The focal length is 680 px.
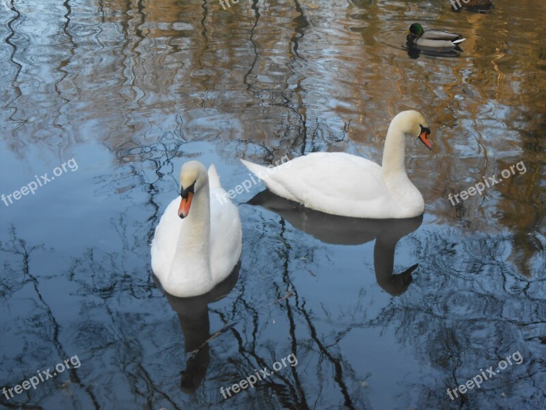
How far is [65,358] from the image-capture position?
5.16 m

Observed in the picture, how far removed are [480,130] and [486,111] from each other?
35.3 inches

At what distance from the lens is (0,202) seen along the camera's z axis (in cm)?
734

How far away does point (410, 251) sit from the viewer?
6902mm

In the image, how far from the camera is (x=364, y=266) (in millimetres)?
6586

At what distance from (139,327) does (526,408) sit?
2977 millimetres

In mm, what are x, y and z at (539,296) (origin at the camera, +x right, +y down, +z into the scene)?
(2384, 821, 6125)

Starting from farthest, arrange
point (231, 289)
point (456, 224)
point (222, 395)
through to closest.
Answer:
1. point (456, 224)
2. point (231, 289)
3. point (222, 395)

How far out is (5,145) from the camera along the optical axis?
8656 millimetres

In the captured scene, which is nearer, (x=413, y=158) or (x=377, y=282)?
(x=377, y=282)

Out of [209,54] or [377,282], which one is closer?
[377,282]

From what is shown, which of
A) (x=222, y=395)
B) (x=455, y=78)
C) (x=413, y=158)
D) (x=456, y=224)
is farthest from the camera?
(x=455, y=78)

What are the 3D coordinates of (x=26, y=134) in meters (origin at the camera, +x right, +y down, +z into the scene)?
(-3.25, -0.93, 9.01)

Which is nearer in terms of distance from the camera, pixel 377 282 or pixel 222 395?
pixel 222 395

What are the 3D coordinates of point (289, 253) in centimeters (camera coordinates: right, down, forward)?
(16, 47, 668)

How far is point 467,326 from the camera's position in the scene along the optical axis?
5.68 metres

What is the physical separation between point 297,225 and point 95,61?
6258 millimetres

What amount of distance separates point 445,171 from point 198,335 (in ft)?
14.2

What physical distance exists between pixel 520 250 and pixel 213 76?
637cm

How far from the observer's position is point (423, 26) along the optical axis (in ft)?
49.8

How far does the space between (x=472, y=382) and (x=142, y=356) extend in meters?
2.49

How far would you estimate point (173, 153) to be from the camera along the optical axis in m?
8.60

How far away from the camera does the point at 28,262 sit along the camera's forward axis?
20.8ft
